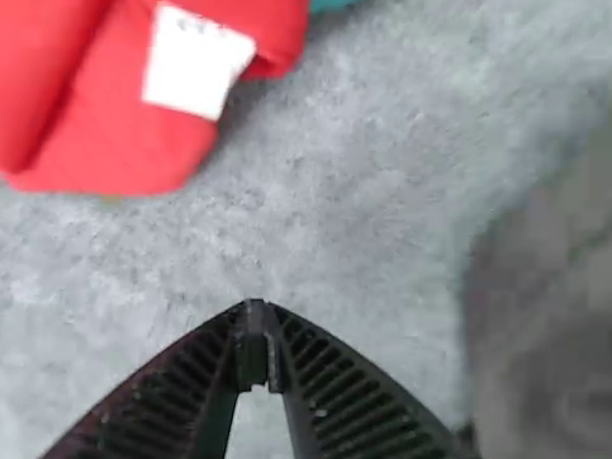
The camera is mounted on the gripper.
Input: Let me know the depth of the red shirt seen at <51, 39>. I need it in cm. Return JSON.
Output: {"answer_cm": 10.9}
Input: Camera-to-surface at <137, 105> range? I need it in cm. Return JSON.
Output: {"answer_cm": 11.8}
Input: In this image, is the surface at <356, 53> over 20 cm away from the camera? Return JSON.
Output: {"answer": false}
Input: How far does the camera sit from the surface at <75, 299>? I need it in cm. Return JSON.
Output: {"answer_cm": 16.2}
